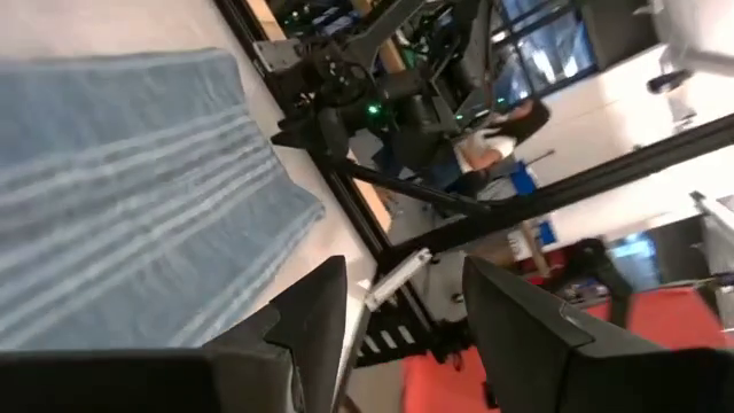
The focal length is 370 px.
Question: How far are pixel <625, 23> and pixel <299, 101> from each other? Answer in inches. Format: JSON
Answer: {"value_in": 170.0}

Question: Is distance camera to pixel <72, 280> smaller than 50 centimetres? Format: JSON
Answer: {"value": true}

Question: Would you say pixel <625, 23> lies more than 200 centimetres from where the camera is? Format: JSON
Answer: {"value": true}

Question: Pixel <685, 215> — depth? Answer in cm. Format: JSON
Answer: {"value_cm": 400.2}

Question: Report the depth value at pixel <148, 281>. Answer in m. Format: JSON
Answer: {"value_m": 0.313}

